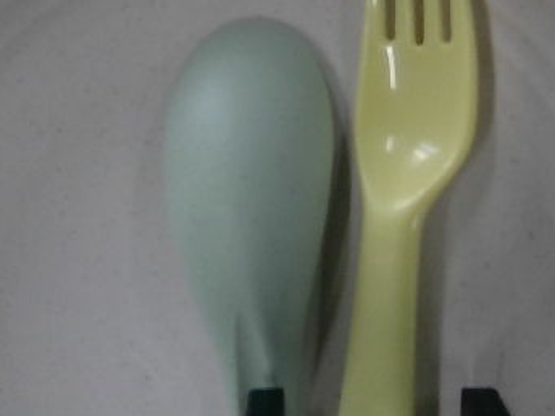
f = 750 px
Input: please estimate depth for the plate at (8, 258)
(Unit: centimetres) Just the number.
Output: 17.6
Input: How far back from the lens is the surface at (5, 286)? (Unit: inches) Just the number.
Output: 6.9
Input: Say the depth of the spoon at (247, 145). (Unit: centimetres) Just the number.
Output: 15.8
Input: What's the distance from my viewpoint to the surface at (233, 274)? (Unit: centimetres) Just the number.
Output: 16.3
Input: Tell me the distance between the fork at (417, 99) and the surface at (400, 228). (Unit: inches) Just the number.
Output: 1.0
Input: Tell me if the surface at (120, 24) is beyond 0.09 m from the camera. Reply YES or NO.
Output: YES.
